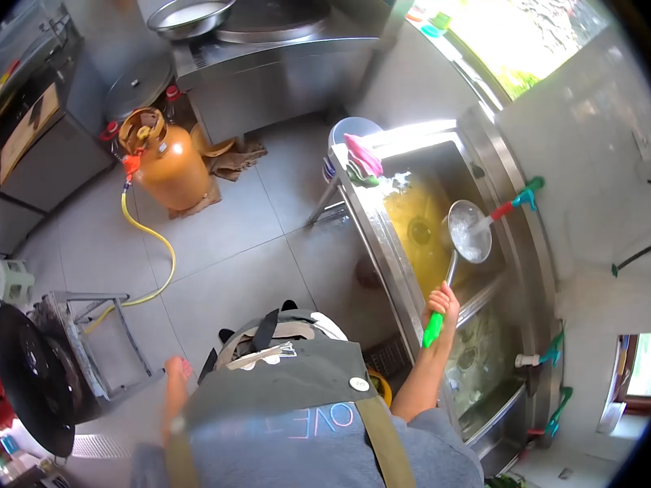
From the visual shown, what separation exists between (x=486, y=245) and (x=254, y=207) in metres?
1.084

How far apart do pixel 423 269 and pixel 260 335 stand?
2.015 feet

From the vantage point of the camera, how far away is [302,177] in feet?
4.560

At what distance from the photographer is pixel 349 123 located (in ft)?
3.766

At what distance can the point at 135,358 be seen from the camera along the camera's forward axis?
0.871 m

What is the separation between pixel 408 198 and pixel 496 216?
334 mm

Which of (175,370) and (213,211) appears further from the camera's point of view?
(213,211)

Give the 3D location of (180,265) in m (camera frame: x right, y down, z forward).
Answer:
(-0.694, 0.100, 1.054)

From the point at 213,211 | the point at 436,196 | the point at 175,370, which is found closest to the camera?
the point at 175,370

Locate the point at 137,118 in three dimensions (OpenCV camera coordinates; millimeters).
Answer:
(-688, -484, 646)

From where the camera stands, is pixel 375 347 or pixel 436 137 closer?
pixel 436 137

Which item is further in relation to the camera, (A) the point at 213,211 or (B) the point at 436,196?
(A) the point at 213,211

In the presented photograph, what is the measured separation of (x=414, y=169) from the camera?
2.777 ft

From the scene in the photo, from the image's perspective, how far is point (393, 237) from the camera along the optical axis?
0.639 metres

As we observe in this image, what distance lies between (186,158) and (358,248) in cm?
97.9

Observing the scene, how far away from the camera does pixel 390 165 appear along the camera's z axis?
83.1 centimetres

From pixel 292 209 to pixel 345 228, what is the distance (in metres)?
0.323

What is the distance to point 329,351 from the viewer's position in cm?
33.8

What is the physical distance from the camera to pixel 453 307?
41.9 cm

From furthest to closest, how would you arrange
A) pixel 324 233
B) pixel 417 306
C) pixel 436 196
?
1. pixel 324 233
2. pixel 436 196
3. pixel 417 306

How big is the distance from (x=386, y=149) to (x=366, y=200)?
0.579 feet

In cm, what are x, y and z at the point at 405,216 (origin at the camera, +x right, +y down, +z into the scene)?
(28.2, -9.7, 84.5)

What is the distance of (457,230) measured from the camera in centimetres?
65.1
